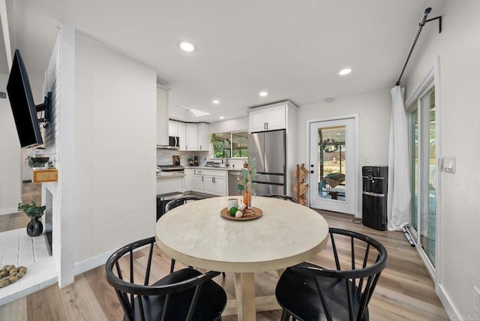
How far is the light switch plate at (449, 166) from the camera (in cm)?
143.3
